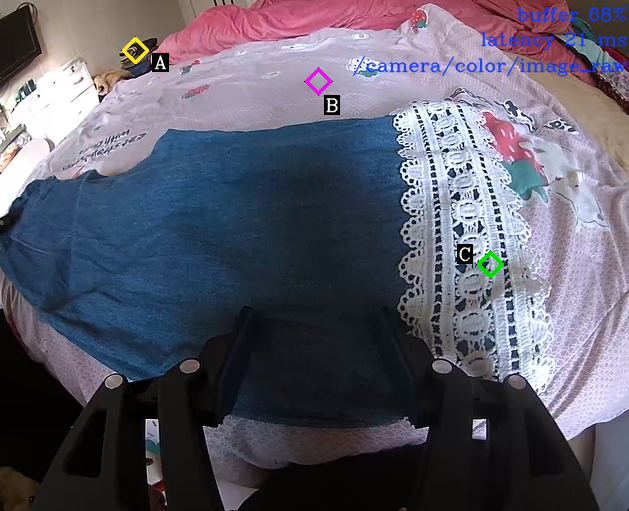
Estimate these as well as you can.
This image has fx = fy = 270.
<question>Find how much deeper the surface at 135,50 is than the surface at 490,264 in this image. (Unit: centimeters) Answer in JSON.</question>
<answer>{"result_cm": 127.8}</answer>
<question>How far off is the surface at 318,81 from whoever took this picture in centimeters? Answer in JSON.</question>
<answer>{"result_cm": 31.1}</answer>
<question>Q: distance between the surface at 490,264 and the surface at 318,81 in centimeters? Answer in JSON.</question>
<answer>{"result_cm": 32.5}</answer>
